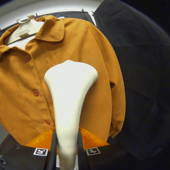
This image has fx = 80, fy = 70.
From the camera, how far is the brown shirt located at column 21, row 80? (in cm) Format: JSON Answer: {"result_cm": 16.9}
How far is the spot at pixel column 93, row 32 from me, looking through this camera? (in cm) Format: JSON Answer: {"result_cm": 19.8}
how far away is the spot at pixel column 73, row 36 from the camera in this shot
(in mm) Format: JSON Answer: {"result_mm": 179}
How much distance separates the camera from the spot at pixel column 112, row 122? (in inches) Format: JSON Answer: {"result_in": 10.2}
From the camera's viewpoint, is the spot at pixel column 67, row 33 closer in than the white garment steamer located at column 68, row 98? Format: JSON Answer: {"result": false}
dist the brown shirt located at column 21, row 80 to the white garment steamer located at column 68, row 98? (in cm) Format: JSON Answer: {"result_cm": 14.8}
